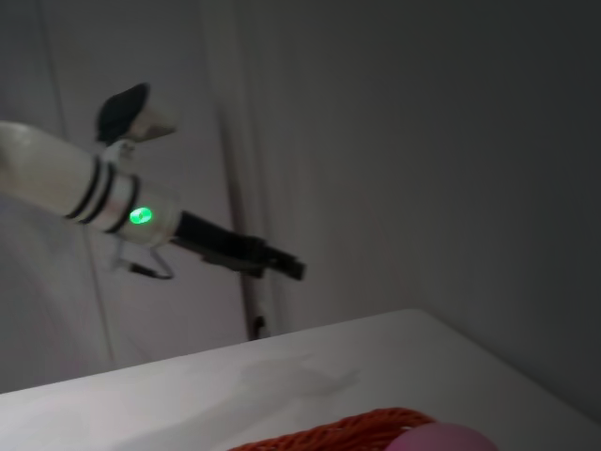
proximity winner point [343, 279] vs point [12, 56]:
point [343, 279]
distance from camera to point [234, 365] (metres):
0.664
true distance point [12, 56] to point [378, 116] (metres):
0.976
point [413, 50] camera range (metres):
0.699
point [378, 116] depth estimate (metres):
0.796
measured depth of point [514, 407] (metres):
0.544
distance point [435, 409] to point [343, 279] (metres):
0.467
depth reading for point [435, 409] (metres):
0.543
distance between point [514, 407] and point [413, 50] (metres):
0.422
